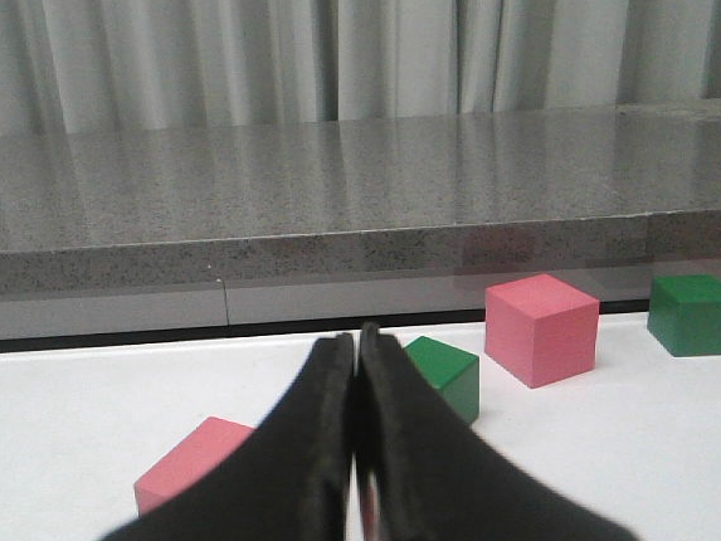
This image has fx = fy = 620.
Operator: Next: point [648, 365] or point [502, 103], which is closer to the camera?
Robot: Point [648, 365]
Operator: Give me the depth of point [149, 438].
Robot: 44.2 cm
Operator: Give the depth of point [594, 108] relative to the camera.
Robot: 110.7 cm
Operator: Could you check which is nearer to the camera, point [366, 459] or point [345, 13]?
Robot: Point [366, 459]
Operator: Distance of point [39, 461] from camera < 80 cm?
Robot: Yes
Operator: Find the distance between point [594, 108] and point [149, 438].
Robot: 96.6 cm
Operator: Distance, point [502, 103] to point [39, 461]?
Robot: 96.5 cm
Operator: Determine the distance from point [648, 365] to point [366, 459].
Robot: 45.5 cm
